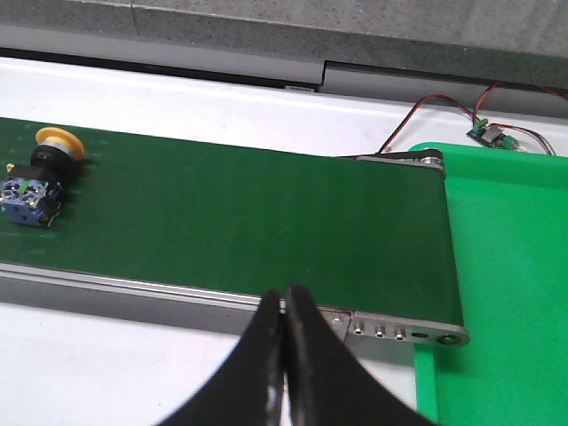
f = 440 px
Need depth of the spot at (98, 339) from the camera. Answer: ~13.8 in
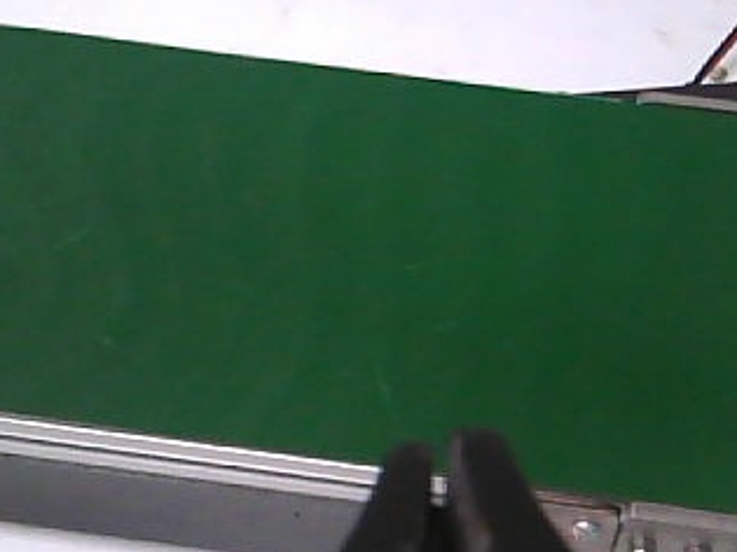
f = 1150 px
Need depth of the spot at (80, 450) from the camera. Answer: ~12.5 in
